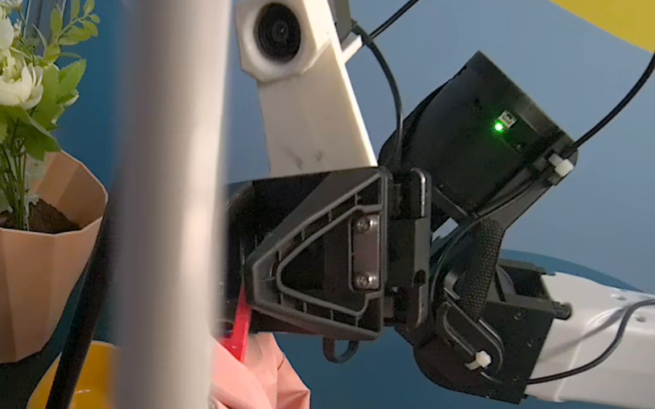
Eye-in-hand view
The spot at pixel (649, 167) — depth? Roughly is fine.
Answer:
About 0.65m.
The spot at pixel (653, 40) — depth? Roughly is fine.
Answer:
About 0.63m.
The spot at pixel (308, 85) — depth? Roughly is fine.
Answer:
About 0.25m.
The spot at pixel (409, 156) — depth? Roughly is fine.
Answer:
About 0.31m.
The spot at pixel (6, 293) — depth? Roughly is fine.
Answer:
About 0.45m.
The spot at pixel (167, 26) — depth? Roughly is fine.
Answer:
About 0.07m.
